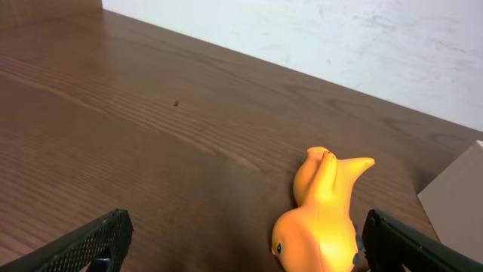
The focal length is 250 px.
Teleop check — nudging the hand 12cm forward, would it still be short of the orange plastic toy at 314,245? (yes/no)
No.

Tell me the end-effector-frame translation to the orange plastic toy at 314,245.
Right: 5.4cm; down: 8.2cm; forward: 5.9cm.

